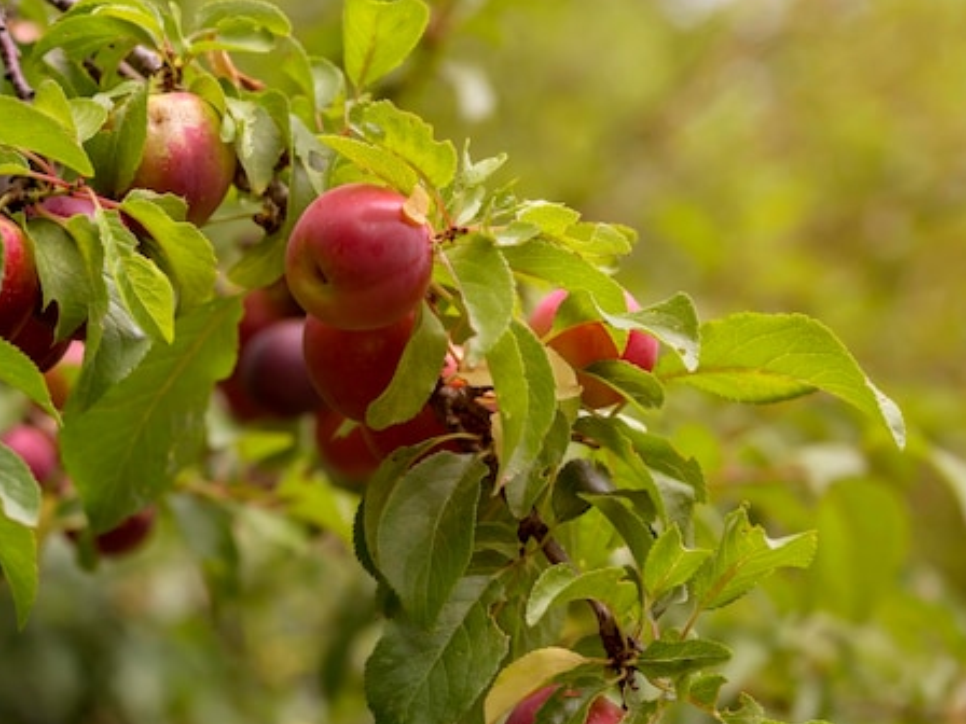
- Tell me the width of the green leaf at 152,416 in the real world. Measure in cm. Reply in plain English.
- About 3.9 cm.
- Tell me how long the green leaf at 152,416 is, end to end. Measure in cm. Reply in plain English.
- Probably 7.0 cm.
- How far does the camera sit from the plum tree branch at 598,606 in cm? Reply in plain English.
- Looks like 54.2 cm.
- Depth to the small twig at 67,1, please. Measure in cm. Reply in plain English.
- Roughly 60.9 cm.
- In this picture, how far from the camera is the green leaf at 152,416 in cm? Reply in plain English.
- It's roughly 62.1 cm from the lens.
